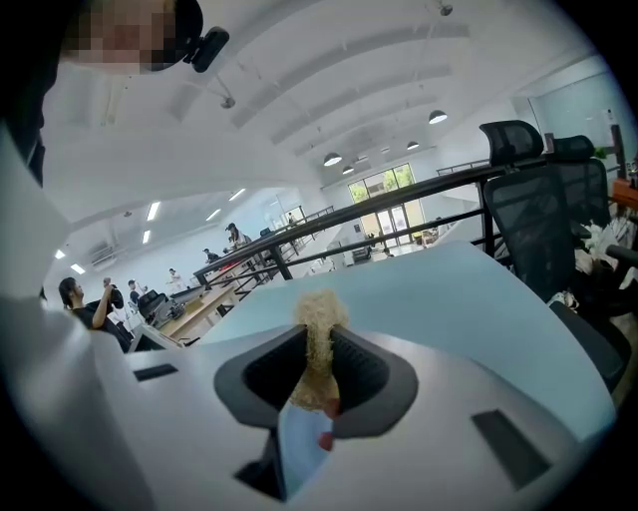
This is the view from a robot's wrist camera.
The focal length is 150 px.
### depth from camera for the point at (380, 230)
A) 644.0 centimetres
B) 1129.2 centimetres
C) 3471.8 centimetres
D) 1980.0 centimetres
A

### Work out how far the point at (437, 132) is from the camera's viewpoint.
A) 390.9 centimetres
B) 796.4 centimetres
A

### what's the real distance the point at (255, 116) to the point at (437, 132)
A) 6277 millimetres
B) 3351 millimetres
A

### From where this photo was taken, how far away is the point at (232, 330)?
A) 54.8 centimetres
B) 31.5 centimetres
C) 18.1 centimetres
A

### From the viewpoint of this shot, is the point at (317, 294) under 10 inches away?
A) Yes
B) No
A

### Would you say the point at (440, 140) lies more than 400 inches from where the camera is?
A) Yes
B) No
B

